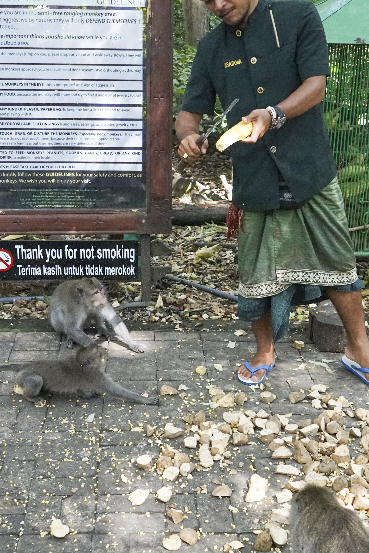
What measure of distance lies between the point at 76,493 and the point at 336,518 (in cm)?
159

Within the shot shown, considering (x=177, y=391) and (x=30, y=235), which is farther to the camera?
(x=30, y=235)

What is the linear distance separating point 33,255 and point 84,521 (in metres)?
3.09

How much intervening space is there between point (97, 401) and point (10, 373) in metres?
0.75

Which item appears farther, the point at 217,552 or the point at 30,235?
the point at 30,235

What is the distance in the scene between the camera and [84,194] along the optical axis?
21.5 feet

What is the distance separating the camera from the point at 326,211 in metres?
5.14

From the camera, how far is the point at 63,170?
6.50 metres

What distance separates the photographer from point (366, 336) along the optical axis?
220 inches

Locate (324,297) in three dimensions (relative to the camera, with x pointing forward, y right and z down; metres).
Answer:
(5.49, 0.99, 0.15)

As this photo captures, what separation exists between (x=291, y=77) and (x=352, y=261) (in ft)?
4.21

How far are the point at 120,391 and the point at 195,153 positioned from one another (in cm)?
167

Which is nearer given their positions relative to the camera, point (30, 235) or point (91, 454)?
point (91, 454)

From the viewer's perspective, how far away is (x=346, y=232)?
5.27 m

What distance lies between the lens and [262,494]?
4175 millimetres

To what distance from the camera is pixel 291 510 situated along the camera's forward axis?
3494 millimetres

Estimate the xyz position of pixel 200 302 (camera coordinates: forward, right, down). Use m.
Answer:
(7.34, 0.15, 0.25)

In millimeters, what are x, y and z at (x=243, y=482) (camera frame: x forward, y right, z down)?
(4328, 331, 1163)

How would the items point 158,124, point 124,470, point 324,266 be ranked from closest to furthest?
point 124,470 → point 324,266 → point 158,124

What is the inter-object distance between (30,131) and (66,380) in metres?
2.28

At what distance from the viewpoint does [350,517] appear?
326 centimetres

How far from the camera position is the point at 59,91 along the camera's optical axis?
249 inches

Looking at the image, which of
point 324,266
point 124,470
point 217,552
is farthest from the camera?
point 324,266
